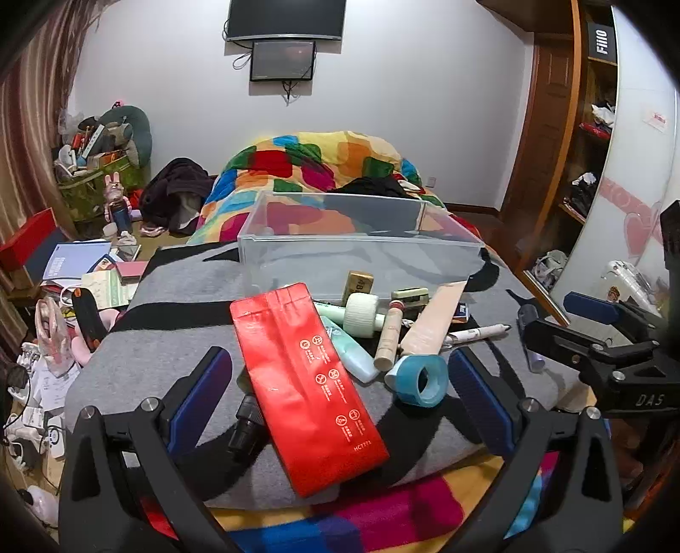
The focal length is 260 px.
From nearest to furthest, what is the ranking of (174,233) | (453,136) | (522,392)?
(522,392) → (174,233) → (453,136)

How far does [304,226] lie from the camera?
36.0 centimetres

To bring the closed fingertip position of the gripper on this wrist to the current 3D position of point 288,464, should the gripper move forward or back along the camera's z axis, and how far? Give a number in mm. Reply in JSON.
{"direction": "back", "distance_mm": 31}

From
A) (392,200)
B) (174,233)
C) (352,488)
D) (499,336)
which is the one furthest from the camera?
(174,233)

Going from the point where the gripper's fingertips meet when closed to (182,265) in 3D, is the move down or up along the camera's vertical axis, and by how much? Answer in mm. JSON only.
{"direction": "up", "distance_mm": 47}

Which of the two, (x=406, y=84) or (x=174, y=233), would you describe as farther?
(x=406, y=84)

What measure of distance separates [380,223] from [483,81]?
2018 mm

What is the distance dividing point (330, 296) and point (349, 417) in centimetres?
14.6

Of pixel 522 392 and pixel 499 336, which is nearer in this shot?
pixel 522 392

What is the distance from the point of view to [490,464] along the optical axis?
0.13 meters

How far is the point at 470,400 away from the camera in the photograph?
0.08 m

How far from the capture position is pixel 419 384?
0.16 metres

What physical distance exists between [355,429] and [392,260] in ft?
0.53

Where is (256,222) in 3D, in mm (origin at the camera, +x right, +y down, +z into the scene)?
(-90, -57, 268)

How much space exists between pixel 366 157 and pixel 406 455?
95.2cm

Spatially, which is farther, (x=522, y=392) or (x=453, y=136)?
(x=453, y=136)

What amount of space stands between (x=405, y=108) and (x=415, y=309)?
1744mm

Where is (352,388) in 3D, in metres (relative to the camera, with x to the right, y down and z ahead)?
(0.007, 0.059, 0.130)

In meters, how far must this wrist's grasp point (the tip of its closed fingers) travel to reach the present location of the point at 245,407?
0.07

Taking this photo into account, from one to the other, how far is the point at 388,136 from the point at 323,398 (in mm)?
1839

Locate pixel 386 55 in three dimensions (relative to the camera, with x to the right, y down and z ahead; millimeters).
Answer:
(298, -1422, 1220)

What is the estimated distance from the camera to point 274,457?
12.5 cm

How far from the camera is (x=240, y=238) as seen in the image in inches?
8.01

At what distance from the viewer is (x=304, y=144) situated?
33.67 inches

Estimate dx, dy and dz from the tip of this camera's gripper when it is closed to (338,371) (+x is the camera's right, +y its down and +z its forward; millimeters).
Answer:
(-1, 16, 4)

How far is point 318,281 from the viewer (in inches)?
9.61

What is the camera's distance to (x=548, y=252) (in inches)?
47.66
